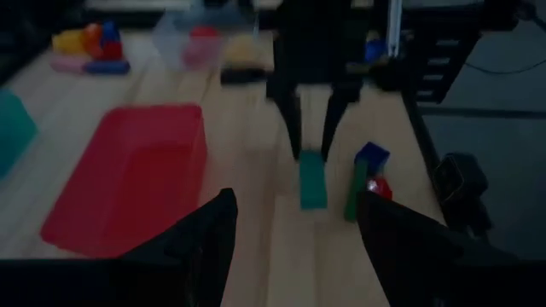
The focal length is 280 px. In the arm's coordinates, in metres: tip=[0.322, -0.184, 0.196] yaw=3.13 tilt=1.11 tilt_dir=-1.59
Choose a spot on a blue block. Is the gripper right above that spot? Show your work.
Blue block: at (374, 158)
Spot straight below the gripper: below the picture
Error right in the picture ≈ 0.116 m
Error up in the picture ≈ 0.173 m
Picture right, in the arm's axes = (cos(yaw), sin(yaw)) = (cos(3.13), sin(3.13)) = (-1.000, 0.012)
Picture up, in the arm's axes = (-sin(yaw), cos(yaw)) = (-0.012, -1.000)
Move = error right × picture right + error up × picture up = 0.116 × (-1.000, 0.012) + 0.173 × (-0.012, -1.000) = (-0.118, -0.172) m
Goal = tip + move = (0.322, -0.184) + (-0.118, -0.172) = (0.204, -0.356) m
Length of the move = √((-0.118)² + (-0.172)²) = 0.209 m
Lined up (within 0.02 m)? 0.209 ≥ 0.02, so no
